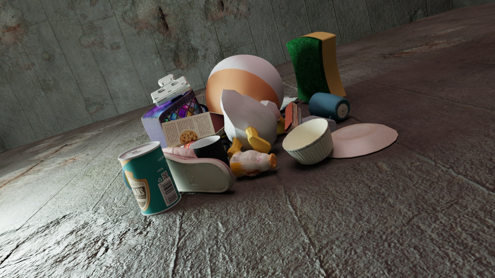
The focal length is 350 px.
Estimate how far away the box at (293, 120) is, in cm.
101.4
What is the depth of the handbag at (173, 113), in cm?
119.6
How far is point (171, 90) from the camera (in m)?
1.109
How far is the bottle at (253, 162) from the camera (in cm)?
84.1
